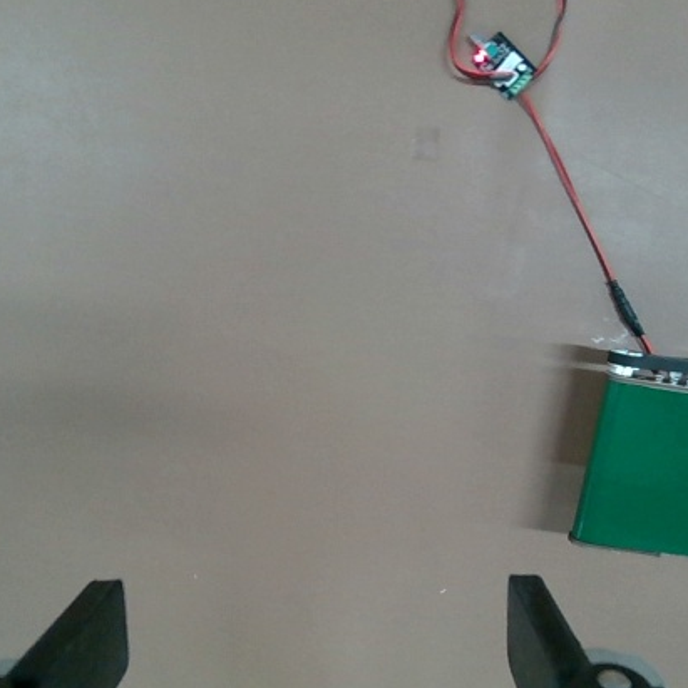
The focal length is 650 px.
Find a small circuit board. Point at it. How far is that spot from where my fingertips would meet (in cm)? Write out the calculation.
Where the fingertips would meet: pixel (321, 592), depth: about 16.4 cm
Small circuit board: pixel (496, 54), depth: about 56.5 cm
Ahead = object depth - fingertip depth = 56.5 - 16.4 = 40.1 cm
Right of the fingertips: about 12.8 cm
Down from the fingertips: about -31.9 cm
Total distance = sqrt(ahead^2 + right^2 + down^2) = sqrt(40.1^2 + 12.8^2 + (-31.9)^2) = 52.8 cm
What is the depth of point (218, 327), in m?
0.607
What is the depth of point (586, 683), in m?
0.105
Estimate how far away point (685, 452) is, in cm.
56.8
